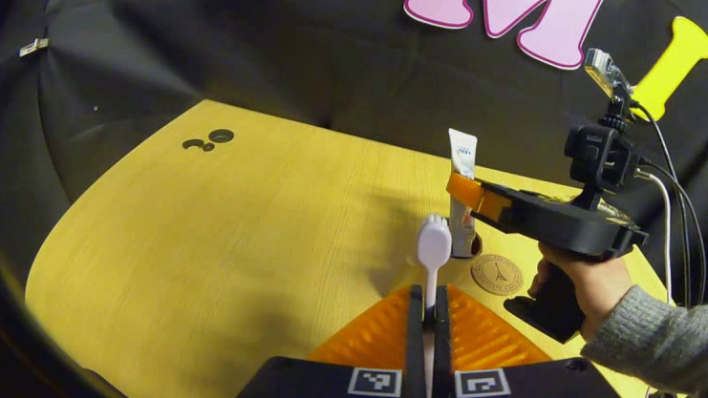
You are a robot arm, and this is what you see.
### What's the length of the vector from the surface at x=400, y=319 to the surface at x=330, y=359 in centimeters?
3.7

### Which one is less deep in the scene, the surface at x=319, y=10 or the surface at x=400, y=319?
surface at x=400, y=319

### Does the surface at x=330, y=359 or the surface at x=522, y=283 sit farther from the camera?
surface at x=522, y=283

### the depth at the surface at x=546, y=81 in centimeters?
46.0

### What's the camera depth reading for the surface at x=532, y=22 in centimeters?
37.6

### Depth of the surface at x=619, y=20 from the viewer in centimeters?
30.8

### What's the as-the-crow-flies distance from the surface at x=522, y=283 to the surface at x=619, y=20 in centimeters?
58.9

